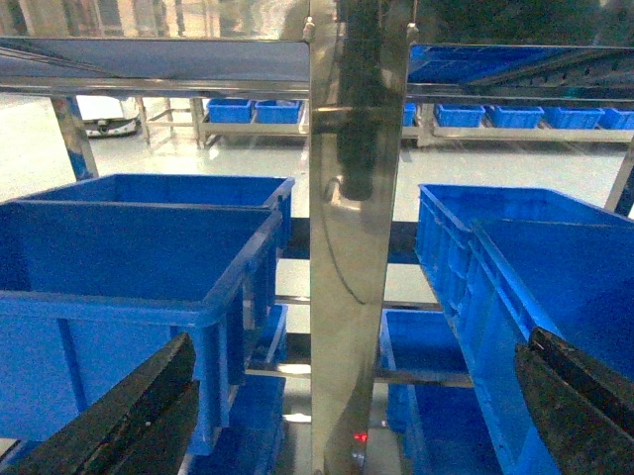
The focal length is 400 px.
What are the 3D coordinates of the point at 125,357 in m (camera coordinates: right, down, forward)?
(-0.178, 0.098, 0.355)

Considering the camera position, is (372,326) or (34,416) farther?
(34,416)

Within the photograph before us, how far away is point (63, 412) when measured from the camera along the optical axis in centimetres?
39.6

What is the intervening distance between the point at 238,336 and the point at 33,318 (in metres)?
0.19

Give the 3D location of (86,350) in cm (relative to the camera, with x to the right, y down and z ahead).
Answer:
(-21.2, 9.2, 35.5)

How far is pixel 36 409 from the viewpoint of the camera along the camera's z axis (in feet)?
1.30

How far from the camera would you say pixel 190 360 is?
10.1cm

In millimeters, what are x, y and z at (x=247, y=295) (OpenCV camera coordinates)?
(-90, 54, 460)

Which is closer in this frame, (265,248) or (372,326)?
(372,326)

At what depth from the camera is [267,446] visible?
2.350 ft

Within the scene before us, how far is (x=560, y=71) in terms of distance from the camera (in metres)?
0.36

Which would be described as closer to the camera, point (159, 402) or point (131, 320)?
point (159, 402)

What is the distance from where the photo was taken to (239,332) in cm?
44.0

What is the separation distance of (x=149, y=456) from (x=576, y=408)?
86mm

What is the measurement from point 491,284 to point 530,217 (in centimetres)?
60.7

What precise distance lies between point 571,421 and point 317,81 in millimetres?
143

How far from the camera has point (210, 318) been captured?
0.32 metres

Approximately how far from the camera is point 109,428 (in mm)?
68

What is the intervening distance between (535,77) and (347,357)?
1.193 ft

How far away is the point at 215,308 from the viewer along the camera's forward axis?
1.072 feet

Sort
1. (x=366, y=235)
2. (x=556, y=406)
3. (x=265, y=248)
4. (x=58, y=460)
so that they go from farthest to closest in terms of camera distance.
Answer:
(x=265, y=248)
(x=366, y=235)
(x=556, y=406)
(x=58, y=460)

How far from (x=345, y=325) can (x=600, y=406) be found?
147 mm

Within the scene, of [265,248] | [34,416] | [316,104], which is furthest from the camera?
[265,248]
